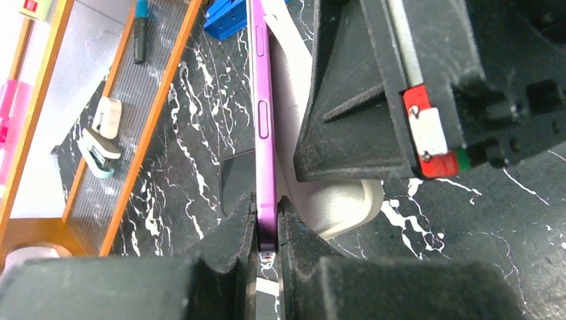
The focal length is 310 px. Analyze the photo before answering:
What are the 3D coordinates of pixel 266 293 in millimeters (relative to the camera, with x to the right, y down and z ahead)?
(-18, 145, 337)

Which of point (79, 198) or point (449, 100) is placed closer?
point (449, 100)

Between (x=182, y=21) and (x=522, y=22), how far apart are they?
1.568ft

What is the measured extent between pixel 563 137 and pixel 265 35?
4.37 inches

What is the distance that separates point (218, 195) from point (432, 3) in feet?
1.19

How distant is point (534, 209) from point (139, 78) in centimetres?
53.3

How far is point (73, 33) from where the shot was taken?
0.56 m

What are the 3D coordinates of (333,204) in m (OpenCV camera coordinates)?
(0.022, 0.020, 0.139)

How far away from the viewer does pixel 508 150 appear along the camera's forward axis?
0.06m

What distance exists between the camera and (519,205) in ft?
0.74

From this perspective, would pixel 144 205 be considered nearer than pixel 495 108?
No

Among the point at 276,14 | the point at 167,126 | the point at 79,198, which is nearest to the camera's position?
the point at 276,14

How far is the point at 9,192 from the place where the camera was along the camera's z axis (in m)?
0.40

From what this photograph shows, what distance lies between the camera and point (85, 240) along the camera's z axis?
0.56 meters

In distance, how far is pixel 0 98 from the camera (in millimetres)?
428

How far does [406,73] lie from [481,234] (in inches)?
8.71

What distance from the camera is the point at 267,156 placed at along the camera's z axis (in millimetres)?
120

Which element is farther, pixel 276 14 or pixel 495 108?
pixel 276 14

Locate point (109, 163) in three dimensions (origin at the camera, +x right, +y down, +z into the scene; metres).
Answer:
(-0.288, 0.007, 0.508)

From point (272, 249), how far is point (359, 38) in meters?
0.08

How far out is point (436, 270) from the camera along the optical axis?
3.4cm

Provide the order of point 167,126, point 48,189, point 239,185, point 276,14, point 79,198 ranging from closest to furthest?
1. point 276,14
2. point 239,185
3. point 167,126
4. point 79,198
5. point 48,189

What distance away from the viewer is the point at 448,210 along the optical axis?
25.0 centimetres
